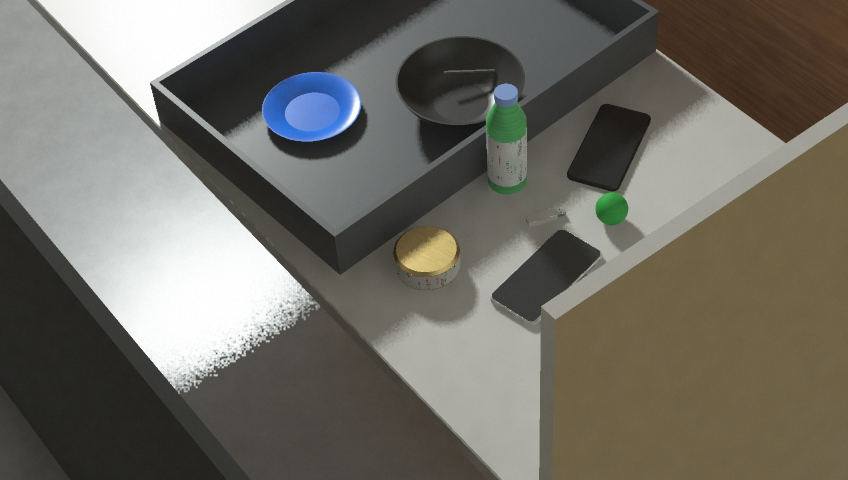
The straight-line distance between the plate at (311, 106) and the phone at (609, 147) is 1.4 feet.
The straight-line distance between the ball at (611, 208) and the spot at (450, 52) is 1.2 feet.
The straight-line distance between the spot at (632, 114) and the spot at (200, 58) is 2.0 feet.
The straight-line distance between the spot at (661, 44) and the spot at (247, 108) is 2.3 feet.
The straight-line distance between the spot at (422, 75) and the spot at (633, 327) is 2.5 feet.
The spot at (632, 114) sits 6.9 feet from the camera.
